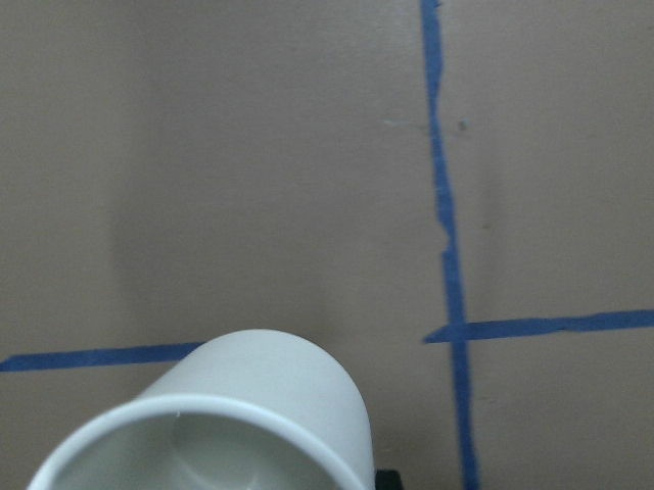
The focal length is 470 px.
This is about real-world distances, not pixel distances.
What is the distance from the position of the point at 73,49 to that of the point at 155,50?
47 mm

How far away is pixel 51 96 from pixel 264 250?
146mm

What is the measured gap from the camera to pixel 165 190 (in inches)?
10.32

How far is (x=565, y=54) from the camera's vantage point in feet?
0.817

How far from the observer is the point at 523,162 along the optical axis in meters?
0.253

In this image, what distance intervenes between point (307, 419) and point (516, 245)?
179 millimetres

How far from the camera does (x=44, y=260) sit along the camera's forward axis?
0.877 feet

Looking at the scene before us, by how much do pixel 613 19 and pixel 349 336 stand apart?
21.9cm

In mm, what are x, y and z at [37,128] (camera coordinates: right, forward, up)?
(-163, 263, 65)

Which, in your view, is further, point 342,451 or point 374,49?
point 374,49

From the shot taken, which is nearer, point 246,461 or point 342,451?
point 342,451

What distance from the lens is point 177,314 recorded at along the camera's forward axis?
26.6 centimetres

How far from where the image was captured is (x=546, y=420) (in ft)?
0.854

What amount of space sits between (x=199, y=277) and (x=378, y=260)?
0.328 ft

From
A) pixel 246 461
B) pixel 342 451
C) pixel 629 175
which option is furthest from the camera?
pixel 629 175

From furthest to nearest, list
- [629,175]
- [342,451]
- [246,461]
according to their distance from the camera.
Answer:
1. [629,175]
2. [246,461]
3. [342,451]

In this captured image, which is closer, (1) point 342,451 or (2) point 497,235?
(1) point 342,451

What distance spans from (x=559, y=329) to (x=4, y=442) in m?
0.323

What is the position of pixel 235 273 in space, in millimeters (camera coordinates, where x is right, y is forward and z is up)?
(-52, 263, -17)

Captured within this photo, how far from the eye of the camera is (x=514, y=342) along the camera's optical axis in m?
0.259

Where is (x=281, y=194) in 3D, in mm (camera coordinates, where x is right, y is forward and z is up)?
(-26, 260, 27)

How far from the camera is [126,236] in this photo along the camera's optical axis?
10.42 inches

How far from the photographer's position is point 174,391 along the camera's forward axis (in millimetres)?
118
